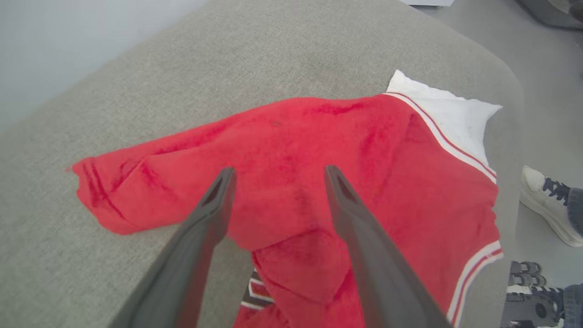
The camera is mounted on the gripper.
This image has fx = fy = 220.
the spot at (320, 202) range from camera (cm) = 16.9
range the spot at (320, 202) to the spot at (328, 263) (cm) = 4.3
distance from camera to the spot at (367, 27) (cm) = 32.7
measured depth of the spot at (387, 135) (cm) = 22.1
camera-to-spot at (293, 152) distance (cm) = 18.4
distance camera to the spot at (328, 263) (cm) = 15.9
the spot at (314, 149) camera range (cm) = 19.3
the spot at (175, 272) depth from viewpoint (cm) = 6.1
